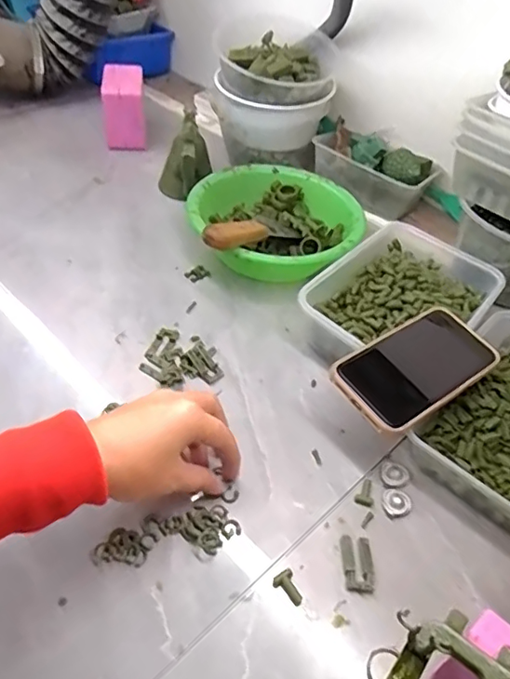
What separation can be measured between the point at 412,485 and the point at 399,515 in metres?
0.034

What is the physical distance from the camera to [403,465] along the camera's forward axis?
0.465 metres

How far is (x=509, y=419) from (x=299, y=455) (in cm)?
18.8

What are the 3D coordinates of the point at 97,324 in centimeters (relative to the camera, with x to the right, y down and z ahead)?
(-16.4, -1.6, 56.6)

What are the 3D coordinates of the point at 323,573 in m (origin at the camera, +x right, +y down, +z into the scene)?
(0.050, 0.171, 0.396)

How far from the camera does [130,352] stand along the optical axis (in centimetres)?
53.9

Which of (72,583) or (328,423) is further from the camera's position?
(328,423)

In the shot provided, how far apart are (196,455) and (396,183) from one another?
46.3 centimetres

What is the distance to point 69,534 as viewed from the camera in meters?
0.396

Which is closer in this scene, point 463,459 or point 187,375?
point 463,459

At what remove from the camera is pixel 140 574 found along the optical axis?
388 millimetres

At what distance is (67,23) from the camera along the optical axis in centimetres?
82.2

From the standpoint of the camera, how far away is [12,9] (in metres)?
1.041

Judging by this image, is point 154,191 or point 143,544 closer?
point 143,544

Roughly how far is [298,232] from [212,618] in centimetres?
44.2

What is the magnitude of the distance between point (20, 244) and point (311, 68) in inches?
17.76

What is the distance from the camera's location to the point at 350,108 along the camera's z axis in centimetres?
83.2

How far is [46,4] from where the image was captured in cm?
82.7

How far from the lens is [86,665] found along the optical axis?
0.345 metres

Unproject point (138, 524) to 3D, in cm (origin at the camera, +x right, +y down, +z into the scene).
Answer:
(-8.8, 13.9, 40.9)

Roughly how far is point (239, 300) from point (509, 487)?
0.322m

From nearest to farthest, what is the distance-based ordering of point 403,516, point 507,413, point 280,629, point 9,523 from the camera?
point 9,523 → point 280,629 → point 403,516 → point 507,413

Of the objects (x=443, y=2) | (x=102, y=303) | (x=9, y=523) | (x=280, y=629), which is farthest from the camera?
(x=443, y=2)
